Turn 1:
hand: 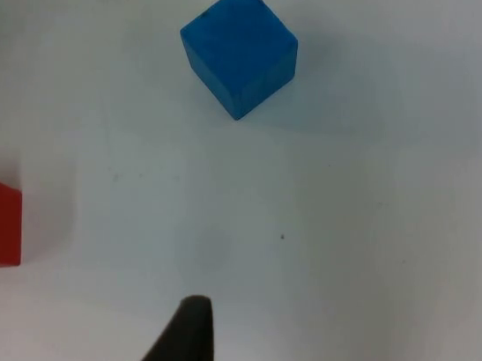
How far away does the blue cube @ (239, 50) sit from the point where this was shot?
about 306 mm

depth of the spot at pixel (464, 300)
about 319 mm

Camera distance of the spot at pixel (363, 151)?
about 343 mm

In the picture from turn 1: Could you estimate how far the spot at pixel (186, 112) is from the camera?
about 354 mm

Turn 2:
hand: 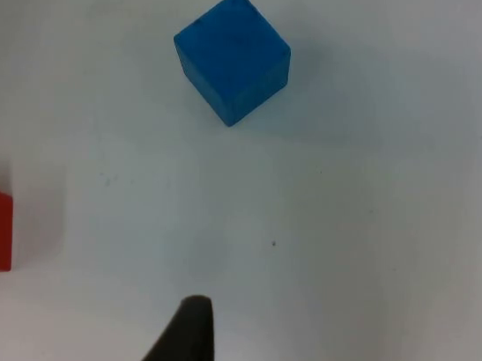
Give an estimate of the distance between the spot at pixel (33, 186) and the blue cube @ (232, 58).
about 153 mm

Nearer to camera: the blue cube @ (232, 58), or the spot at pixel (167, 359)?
the spot at pixel (167, 359)

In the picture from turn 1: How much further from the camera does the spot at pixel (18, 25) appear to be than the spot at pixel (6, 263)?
about 57 mm

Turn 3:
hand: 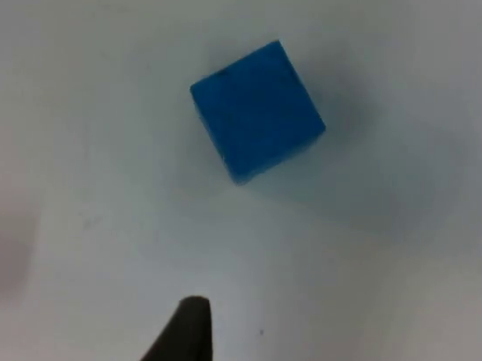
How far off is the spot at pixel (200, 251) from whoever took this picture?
about 297 mm

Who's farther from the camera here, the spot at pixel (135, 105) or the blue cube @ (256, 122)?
the spot at pixel (135, 105)

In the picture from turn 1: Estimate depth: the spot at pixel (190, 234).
about 335 mm

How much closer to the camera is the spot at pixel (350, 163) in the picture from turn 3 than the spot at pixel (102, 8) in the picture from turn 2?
71 mm

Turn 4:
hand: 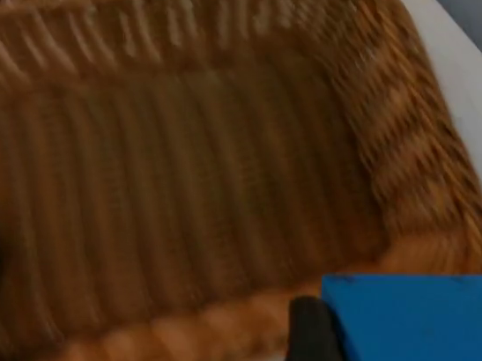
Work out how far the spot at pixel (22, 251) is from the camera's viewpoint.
about 280 mm

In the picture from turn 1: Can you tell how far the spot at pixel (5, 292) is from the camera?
about 331 mm

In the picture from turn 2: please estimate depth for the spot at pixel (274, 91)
about 348 mm

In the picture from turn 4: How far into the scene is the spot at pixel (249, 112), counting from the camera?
about 316 mm

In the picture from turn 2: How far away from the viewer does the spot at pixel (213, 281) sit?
about 328 mm

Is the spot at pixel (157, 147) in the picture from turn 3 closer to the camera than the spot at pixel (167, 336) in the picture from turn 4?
no

